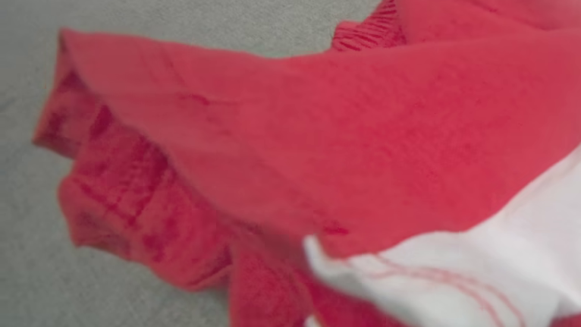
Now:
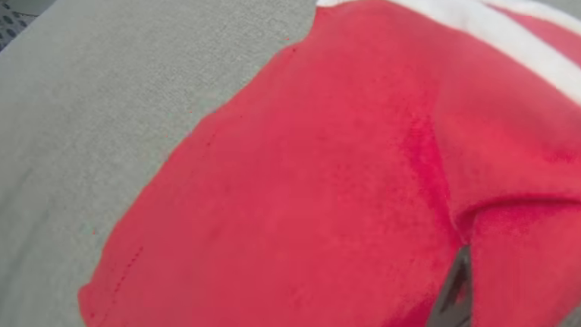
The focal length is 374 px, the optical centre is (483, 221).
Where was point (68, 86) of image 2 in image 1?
[164, 14]
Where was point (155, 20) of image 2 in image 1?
out of view
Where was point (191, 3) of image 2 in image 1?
out of view
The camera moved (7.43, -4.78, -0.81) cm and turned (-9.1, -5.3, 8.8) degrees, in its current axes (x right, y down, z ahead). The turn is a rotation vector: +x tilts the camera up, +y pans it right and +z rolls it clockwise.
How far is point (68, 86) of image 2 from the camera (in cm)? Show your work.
Same point in image 1: (164, 14)
Lens distortion: too large to triangulate
Depth by eye ~ 23.8 cm
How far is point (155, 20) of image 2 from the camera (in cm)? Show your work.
Same point in image 1: out of view, so can't triangulate
Depth by eye ~ 25.0 cm
